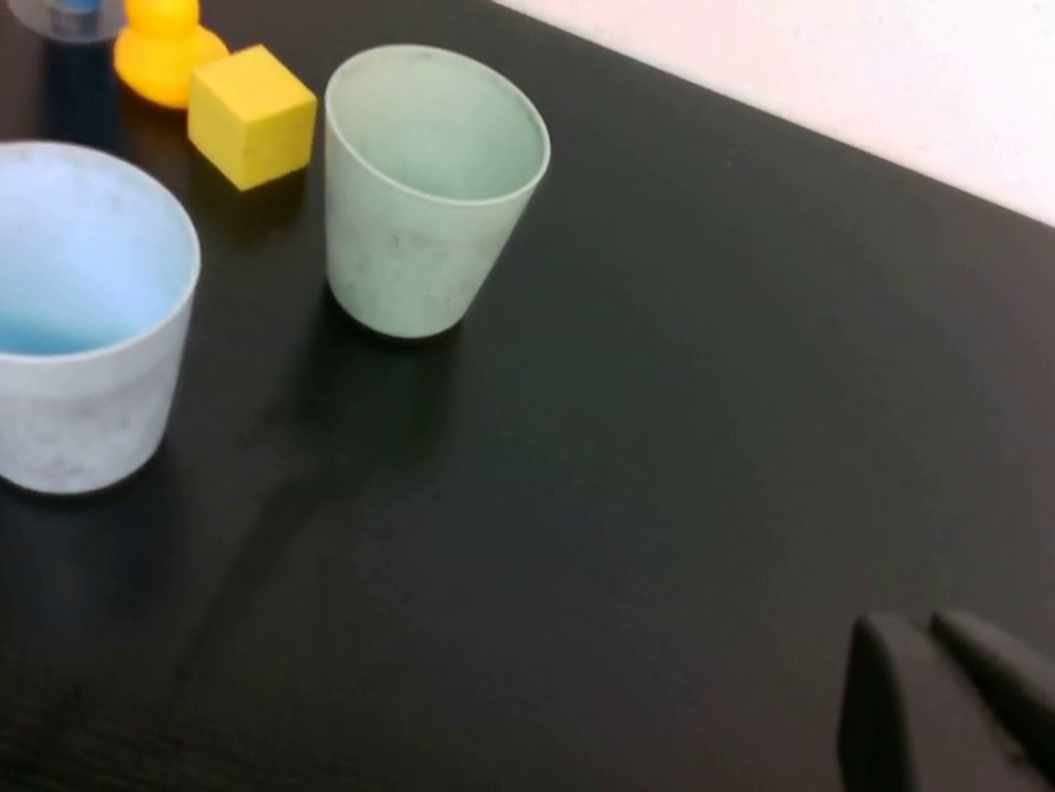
<question>Which side of the pale green matte tapered cup is the inner side, facing the rubber duck, in the image, left or right?</question>
<answer>left</answer>
<question>Scanning the image right to left, which of the pale green matte tapered cup or the rubber duck would the arm reach last?</question>
<answer>the rubber duck</answer>
